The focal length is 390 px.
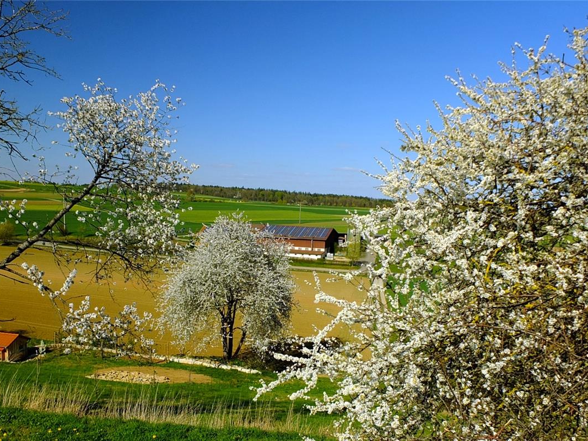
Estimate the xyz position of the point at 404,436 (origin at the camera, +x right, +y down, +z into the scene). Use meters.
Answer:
(0.79, 1.55, 2.79)

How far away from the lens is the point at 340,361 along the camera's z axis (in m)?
3.16

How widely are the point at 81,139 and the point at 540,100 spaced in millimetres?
5869

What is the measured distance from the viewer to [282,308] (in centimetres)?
2032

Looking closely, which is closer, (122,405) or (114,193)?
(114,193)

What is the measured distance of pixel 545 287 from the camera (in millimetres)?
2310

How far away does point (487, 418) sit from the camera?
2.31 m

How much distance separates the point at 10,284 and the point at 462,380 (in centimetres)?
4032

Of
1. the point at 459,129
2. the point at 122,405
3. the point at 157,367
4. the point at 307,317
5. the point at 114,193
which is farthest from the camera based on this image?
the point at 307,317

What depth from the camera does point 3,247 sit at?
151 ft

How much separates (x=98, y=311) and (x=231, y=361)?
14.5 metres

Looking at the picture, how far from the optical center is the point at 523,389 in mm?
2419

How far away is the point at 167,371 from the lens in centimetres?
1684

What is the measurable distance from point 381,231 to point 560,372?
212 cm

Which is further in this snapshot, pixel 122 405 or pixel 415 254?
pixel 122 405

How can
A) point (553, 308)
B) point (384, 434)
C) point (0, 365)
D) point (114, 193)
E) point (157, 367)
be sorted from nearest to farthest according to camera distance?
1. point (553, 308)
2. point (384, 434)
3. point (114, 193)
4. point (0, 365)
5. point (157, 367)

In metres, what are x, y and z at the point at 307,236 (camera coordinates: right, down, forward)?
(2.06, 2.32, 57.40)

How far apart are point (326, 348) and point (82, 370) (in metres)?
16.5

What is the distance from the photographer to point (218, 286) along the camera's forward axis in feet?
62.8

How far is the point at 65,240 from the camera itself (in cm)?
604

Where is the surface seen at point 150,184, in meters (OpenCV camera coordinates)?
(-2.27, -0.56, 6.27)

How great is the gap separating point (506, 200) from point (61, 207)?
614 centimetres

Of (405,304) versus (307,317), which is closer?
(405,304)
